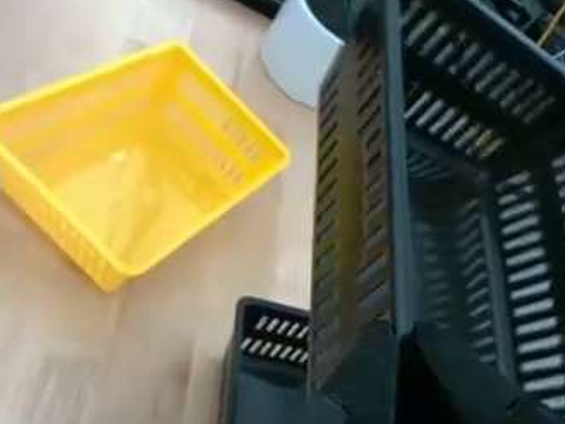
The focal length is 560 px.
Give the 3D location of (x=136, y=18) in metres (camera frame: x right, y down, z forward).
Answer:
(-0.113, -0.151, 0.463)

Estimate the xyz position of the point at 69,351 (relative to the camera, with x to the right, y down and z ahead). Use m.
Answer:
(-0.110, 0.073, 0.299)

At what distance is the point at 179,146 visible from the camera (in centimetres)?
40.8

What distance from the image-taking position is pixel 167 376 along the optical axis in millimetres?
314

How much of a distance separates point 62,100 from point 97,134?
5.0 centimetres

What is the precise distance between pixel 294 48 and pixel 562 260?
33.9cm

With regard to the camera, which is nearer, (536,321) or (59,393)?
(536,321)

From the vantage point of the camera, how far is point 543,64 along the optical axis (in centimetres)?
18.6

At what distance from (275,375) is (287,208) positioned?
136 mm

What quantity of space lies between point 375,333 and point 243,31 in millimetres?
461

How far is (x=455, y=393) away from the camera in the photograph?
0.070 metres

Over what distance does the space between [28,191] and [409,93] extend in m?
0.200

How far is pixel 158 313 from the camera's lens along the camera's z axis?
333 mm

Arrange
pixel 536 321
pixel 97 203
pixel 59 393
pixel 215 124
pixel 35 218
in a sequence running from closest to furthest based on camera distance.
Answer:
pixel 536 321 < pixel 59 393 < pixel 35 218 < pixel 97 203 < pixel 215 124

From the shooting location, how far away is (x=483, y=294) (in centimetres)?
18.6

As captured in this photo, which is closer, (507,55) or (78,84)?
(507,55)

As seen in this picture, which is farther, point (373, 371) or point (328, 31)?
point (328, 31)

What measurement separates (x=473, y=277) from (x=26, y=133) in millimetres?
251

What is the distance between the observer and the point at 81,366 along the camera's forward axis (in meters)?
0.297

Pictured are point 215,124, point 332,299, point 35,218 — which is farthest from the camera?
point 215,124

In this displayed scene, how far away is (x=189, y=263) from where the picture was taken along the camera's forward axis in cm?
36.0

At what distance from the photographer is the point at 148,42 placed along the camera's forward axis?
0.454 metres

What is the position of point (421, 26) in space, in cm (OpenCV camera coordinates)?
(4.5, -6.0, 18.1)
